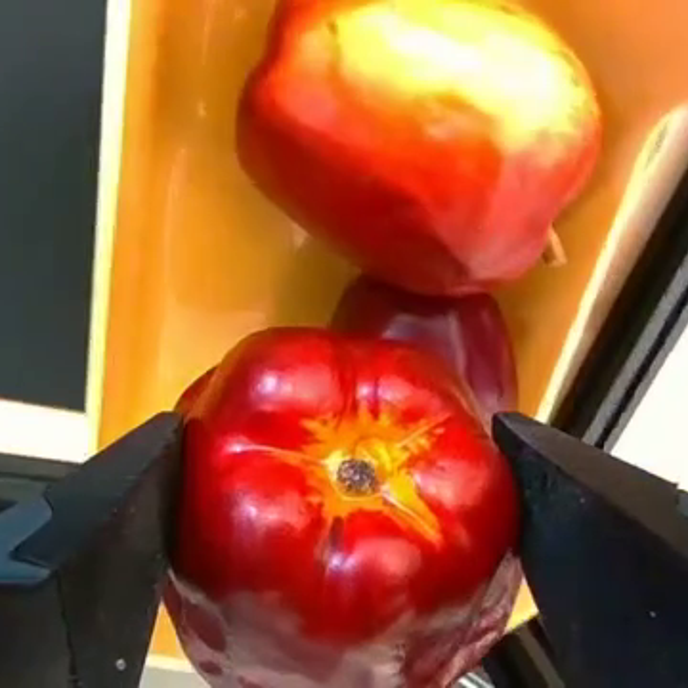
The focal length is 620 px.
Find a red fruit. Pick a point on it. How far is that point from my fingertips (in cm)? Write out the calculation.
Where the fingertips would meet: pixel (357, 451), depth ≈ 10.9 cm
Red fruit: pixel (343, 583), depth ≈ 8.2 cm
Forward = object depth − fingertip depth = 8.2 − 10.9 = -2.7 cm
Right of the fingertips ≈ -0.4 cm
Down from the fingertips ≈ 1.3 cm
Distance = √(forward² + right² + down²) = √((-2.7)² + (-0.4)² + 1.3²) = 3.0 cm
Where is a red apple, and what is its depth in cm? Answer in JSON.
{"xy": [419, 107], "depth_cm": 12.9}
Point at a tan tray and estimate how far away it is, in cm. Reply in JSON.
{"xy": [211, 274], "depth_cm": 19.8}
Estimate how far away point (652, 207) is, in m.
0.234
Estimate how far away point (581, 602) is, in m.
0.080
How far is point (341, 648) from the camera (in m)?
0.084
